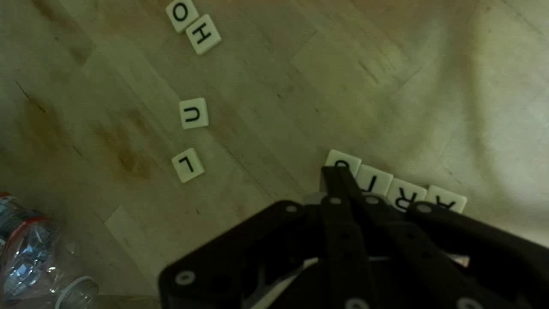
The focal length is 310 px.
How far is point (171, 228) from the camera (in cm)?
22.7
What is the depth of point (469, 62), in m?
0.160
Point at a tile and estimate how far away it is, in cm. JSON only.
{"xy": [203, 33], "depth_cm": 20.2}
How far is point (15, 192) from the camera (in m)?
0.275
